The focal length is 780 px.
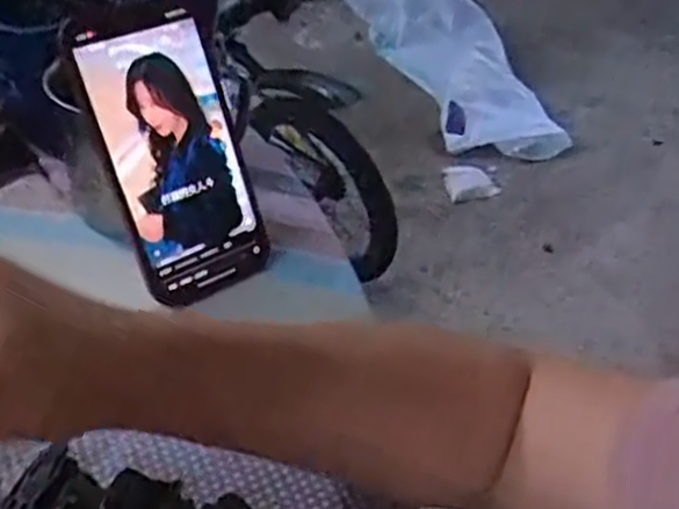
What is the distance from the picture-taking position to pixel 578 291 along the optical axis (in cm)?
169.8

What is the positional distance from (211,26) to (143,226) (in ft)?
3.503

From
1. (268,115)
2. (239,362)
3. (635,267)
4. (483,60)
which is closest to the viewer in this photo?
(239,362)

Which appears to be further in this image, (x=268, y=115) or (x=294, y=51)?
(x=294, y=51)

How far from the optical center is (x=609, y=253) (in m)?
1.902

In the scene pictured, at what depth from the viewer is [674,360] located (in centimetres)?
161.6

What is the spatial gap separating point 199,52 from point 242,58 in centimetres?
111.4

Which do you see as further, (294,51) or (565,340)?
(294,51)

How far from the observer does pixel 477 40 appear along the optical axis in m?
2.268

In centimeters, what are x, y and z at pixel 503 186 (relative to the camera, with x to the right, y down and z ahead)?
(40.6, -17.0, 193.9)

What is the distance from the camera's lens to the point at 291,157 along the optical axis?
5.168 feet

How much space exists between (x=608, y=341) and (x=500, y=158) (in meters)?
0.603

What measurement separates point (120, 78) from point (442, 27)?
2.019 metres

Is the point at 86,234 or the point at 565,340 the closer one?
the point at 86,234

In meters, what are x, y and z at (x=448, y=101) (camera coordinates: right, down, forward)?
(0.292, -0.410, 2.097)

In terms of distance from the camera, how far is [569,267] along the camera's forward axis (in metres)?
1.783

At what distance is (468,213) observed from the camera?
6.206ft

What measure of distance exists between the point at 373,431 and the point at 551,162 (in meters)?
1.824

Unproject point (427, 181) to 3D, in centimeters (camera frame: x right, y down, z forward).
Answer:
(21.9, -18.1, 193.9)

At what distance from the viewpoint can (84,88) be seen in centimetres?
40.6

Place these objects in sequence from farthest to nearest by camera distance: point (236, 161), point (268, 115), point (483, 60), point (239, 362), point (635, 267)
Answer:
point (483, 60)
point (635, 267)
point (268, 115)
point (236, 161)
point (239, 362)

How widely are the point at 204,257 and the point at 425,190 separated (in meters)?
1.506

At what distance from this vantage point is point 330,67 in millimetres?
2372
